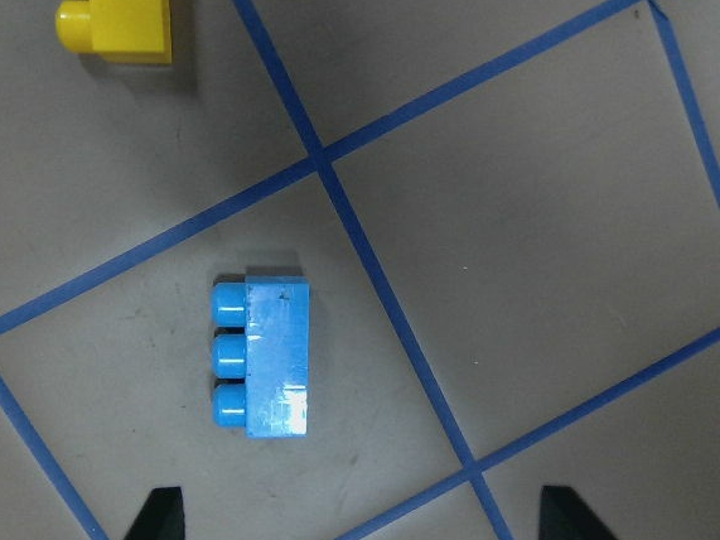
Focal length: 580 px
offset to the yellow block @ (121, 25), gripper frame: Left 4.6 in, then up 7.0 in, then forward 6.6 in.
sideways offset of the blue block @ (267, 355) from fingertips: Left 1.7 in.
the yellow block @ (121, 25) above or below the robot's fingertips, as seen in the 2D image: Above.
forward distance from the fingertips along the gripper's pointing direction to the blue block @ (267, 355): 7.2 in.
